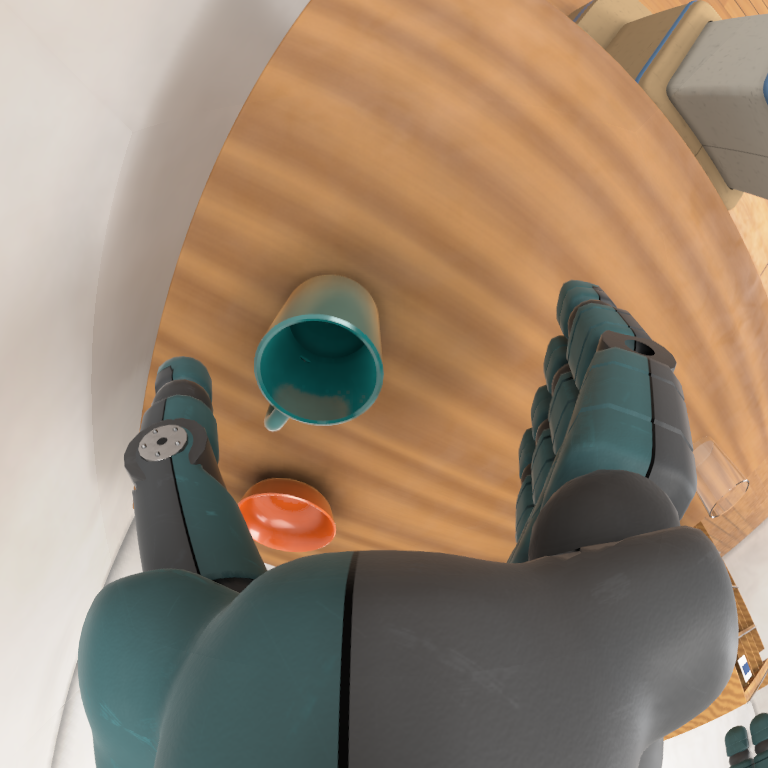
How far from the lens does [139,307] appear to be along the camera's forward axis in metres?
0.39

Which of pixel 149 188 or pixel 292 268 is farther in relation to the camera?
pixel 149 188

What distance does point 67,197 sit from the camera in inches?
6.40

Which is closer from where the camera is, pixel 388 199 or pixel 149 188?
pixel 388 199

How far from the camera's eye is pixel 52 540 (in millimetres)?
313

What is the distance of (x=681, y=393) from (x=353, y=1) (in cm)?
25.5

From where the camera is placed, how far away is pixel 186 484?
0.307 ft

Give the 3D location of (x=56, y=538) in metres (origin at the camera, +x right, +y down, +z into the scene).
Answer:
(-0.431, 0.203, 0.325)

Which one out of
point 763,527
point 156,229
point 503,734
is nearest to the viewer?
point 503,734

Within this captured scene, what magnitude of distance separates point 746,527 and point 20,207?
480.2cm

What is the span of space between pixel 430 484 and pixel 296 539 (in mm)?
154

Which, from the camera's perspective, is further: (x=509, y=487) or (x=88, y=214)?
(x=509, y=487)

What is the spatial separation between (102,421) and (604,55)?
651 millimetres

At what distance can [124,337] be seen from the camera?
1.261ft

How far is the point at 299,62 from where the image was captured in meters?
0.16

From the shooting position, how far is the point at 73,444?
0.33 metres

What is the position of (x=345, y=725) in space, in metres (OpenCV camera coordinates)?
(-0.003, 0.023, 0.018)

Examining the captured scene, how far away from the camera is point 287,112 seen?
0.18 metres

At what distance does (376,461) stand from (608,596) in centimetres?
31.3

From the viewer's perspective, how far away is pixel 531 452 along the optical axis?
0.18 m

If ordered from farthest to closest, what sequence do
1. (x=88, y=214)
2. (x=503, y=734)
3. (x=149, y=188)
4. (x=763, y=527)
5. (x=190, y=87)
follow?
(x=763, y=527), (x=149, y=188), (x=190, y=87), (x=88, y=214), (x=503, y=734)

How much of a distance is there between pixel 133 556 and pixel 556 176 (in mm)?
1100

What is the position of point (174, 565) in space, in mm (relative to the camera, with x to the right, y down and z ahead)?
(-49, 43, 71)
